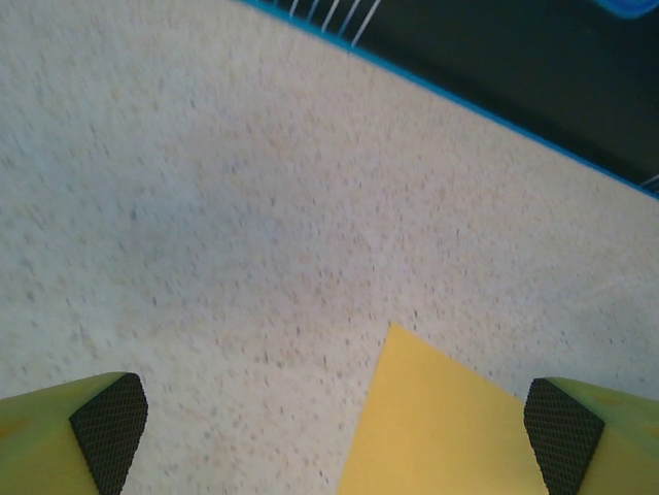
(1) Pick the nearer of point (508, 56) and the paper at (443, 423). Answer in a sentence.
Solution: The closer one is the paper at (443, 423).
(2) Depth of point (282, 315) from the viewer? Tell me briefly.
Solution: About 0.264m.
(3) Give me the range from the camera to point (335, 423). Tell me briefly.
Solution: Roughly 0.249m from the viewpoint.
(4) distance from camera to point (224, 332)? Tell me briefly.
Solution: Close to 0.243m.
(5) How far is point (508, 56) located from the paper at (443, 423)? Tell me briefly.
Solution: Around 0.398m.
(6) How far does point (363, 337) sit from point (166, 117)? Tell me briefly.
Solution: 0.213m or so.
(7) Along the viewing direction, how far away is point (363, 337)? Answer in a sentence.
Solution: It's 0.283m away.
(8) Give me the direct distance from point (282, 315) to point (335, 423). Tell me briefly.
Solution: 0.075m
